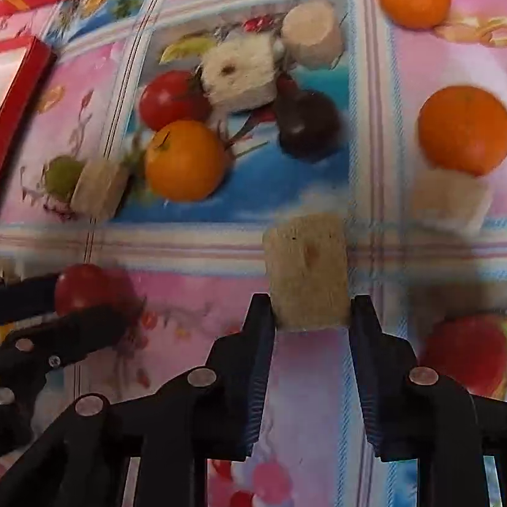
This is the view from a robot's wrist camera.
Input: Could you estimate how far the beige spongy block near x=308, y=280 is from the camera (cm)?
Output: 11.2
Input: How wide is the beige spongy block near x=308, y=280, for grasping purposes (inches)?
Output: 1.0
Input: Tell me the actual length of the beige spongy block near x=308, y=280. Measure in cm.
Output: 3.6
